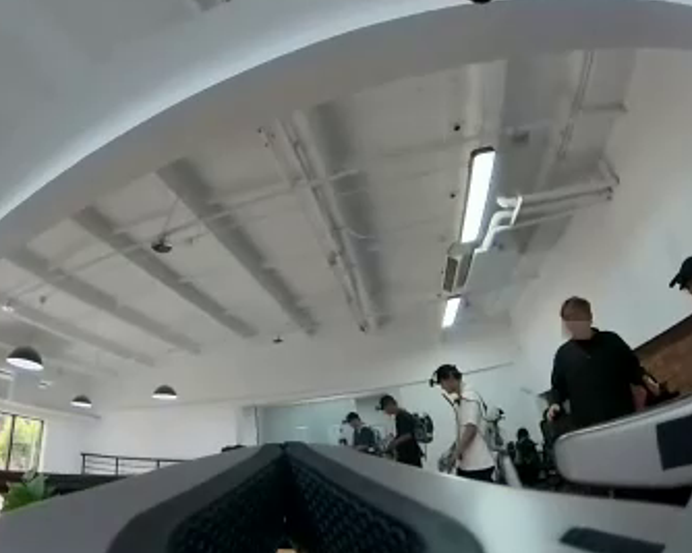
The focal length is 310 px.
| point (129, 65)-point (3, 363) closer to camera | Point (129, 65). |
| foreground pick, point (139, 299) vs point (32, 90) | Point (32, 90). |
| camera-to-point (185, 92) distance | 3.0 ft. |
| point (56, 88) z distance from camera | 5.5 ft. |
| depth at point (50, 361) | 15.7 ft. |
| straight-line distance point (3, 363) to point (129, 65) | 22.6 ft. |
